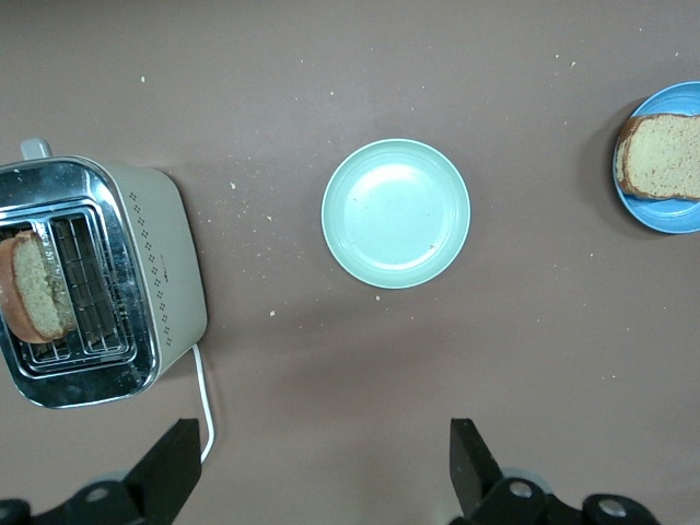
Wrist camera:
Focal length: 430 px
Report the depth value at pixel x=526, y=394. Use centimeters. I'd estimate 63.7 centimeters.
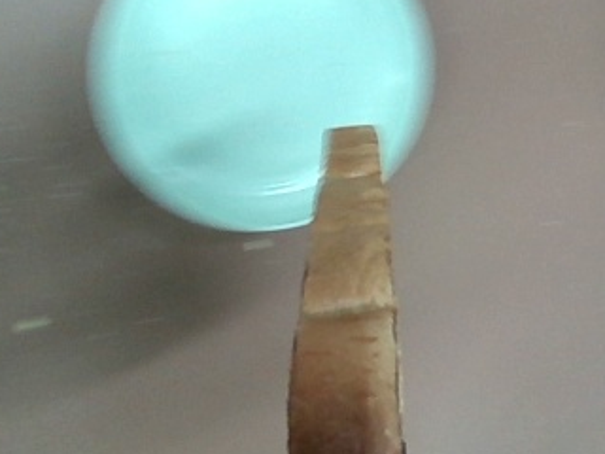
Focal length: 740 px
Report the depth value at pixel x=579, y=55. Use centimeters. I'd estimate 52.2 centimeters.
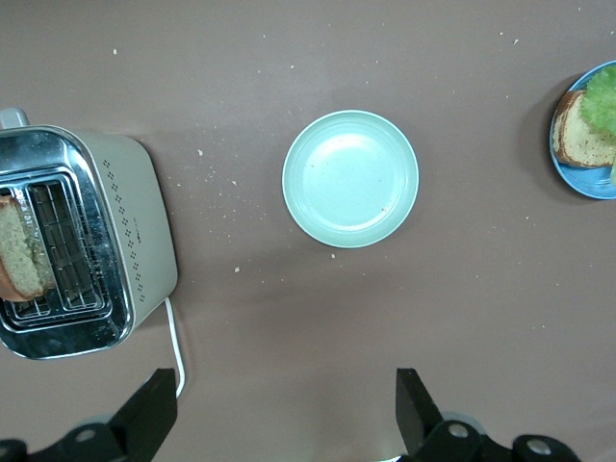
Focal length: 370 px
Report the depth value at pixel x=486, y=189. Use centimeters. I'd estimate 57.7 centimeters.
